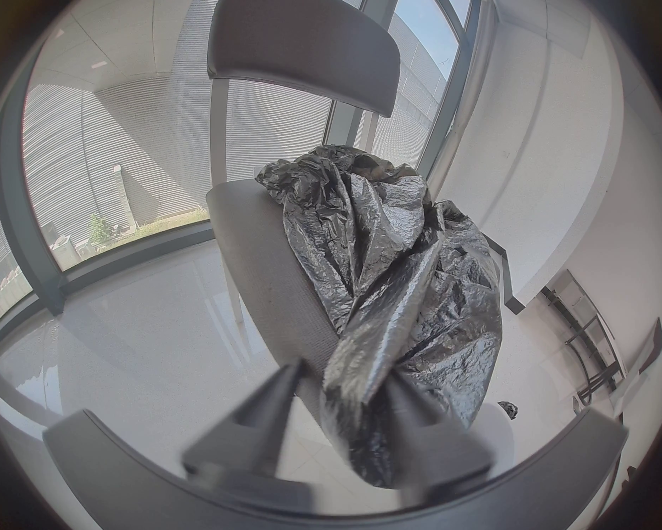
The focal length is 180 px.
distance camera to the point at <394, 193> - 18 cm
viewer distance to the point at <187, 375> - 36 cm
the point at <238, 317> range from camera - 51 cm
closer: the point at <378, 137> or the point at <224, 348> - the point at <224, 348>
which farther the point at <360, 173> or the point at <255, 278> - the point at <360, 173>
